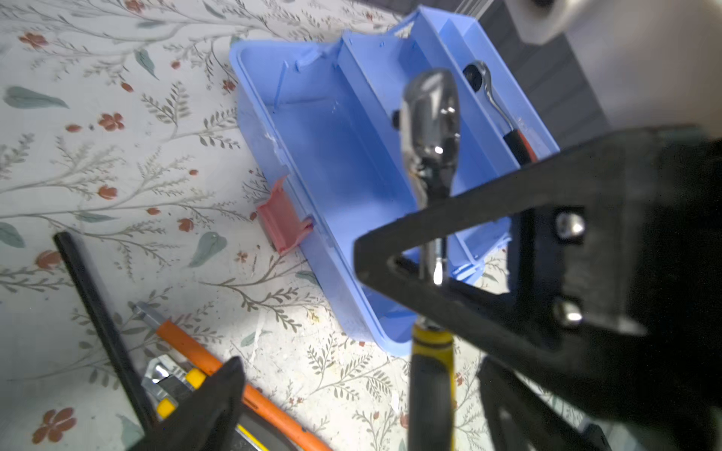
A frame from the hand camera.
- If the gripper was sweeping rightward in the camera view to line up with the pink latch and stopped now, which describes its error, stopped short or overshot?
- Overshot.
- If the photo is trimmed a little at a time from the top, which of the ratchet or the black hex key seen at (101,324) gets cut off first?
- The ratchet.
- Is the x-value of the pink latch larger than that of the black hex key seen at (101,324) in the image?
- Yes.
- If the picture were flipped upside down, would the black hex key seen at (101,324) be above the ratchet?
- Yes.
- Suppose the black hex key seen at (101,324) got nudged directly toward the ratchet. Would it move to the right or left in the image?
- Right.
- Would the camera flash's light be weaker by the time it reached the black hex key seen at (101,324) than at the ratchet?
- Yes.
